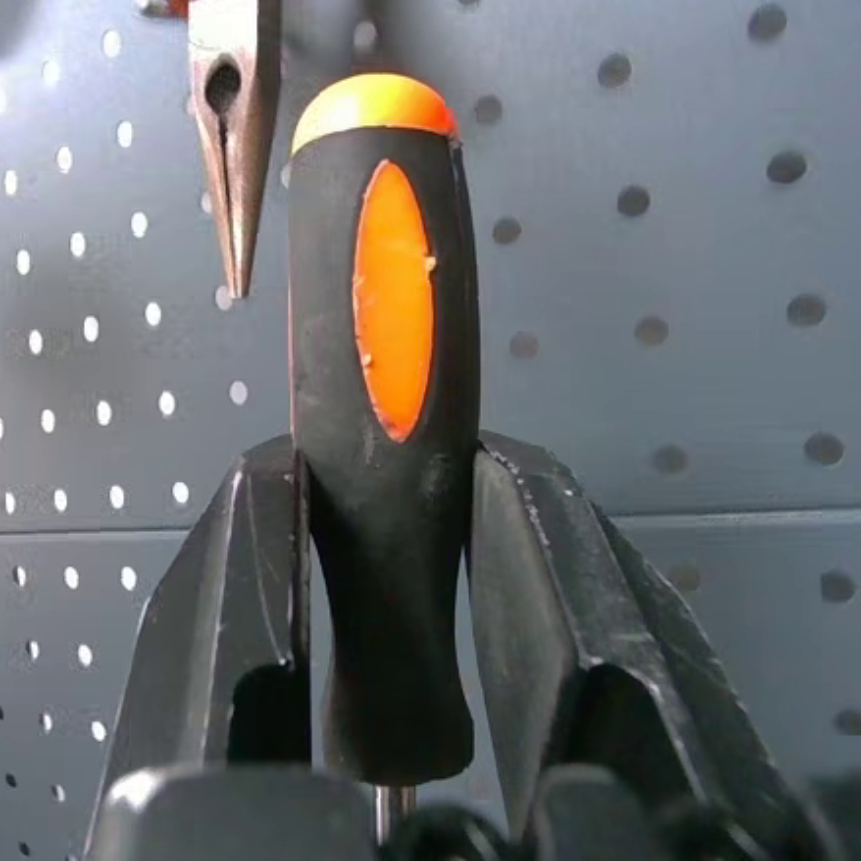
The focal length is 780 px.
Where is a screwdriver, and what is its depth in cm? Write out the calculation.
Pixel: (383, 252)
Endpoints: (379, 75), (392, 814)
Span in the image = √((392 − 379)² + (814 − 75)²) = 739 px
True span ≈ 8.9 cm
Depth = focal length × true span ÷ span in the image = 780 × 8.9 ÷ 739 = 9.4 cm
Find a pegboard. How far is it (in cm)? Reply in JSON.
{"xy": [701, 106], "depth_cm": 14.6}
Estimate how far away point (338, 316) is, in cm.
8.7
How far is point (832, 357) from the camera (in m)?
0.144
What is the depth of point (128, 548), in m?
0.222
